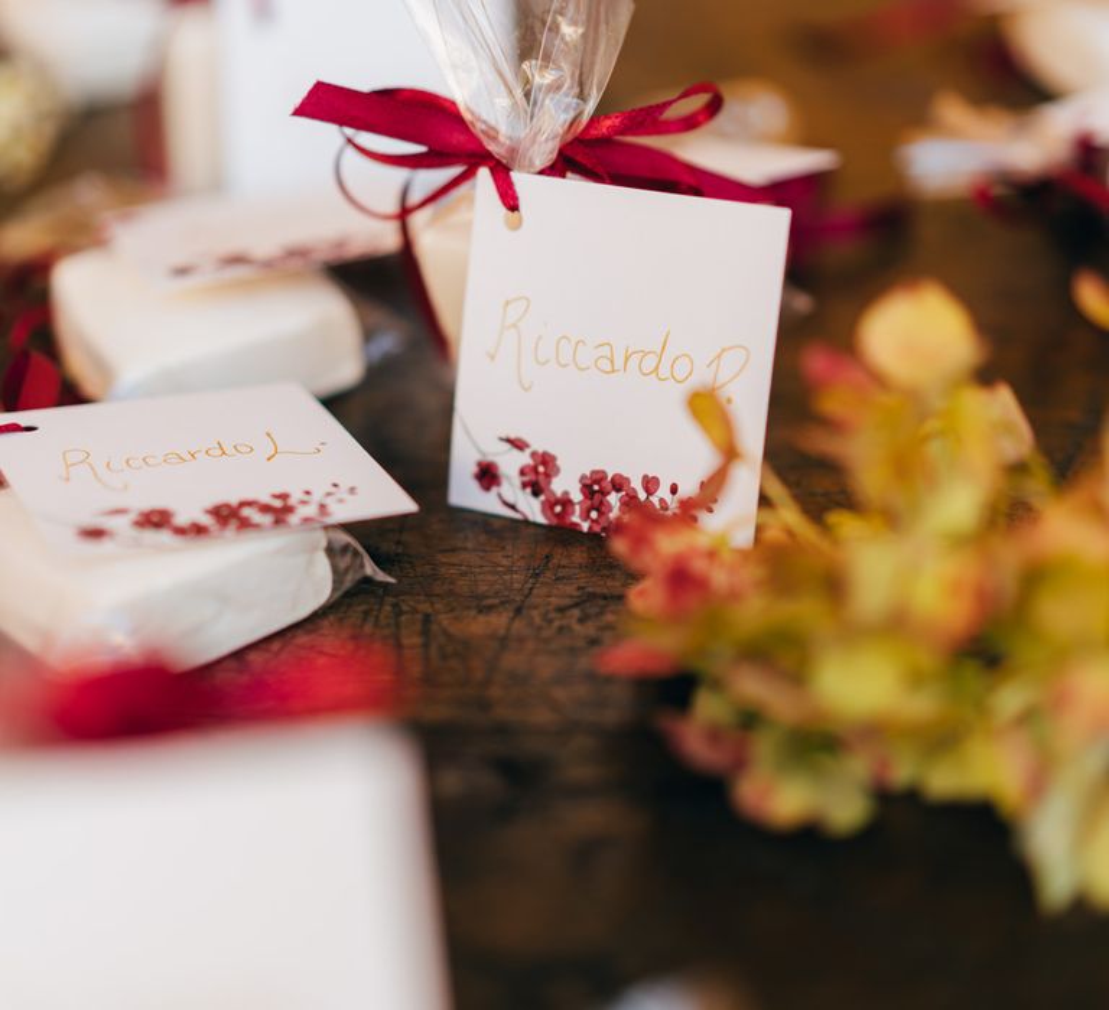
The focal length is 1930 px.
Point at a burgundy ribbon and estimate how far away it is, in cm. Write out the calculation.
Pixel: (575, 156)
Edge pixels: (293, 113), (766, 195)
Apparent span = √((766 − 293)² + (195 − 113)²) = 480 px
Actual span ≈ 8.4 cm
Depth = focal length × actual span ÷ apparent span = 1930 × 8.4 ÷ 480 = 33.8 cm
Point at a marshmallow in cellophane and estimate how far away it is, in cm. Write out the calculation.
Pixel: (201, 332)
Edge pixels: (57, 323), (363, 341)
Apparent span = √((363 − 57)² + (341 − 323)²) = 307 px
Actual span ≈ 6.1 cm
Depth = focal length × actual span ÷ apparent span = 1930 × 6.1 ÷ 307 = 38.3 cm
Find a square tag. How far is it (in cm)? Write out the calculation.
Pixel: (611, 349)
Edge pixels: (501, 514), (712, 202)
Apparent span = √((712 − 501)² + (514 − 202)²) = 377 px
Actual span ≈ 6.4 cm
Depth = focal length × actual span ÷ apparent span = 1930 × 6.4 ÷ 377 = 32.8 cm
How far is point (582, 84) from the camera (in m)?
0.34
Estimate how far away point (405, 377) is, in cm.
40.1
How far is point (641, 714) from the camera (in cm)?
29.2
